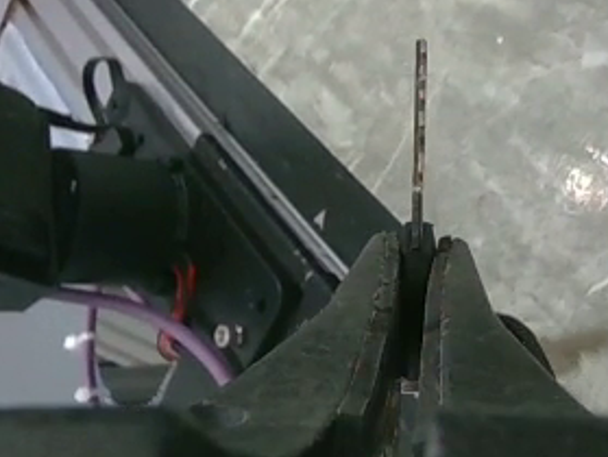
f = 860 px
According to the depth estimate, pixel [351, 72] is 364 mm from the camera.
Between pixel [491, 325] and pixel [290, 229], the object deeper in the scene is pixel [290, 229].
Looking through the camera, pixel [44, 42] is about 608 mm away.
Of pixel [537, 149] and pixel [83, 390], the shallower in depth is pixel [537, 149].
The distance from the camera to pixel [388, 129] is 344 mm.
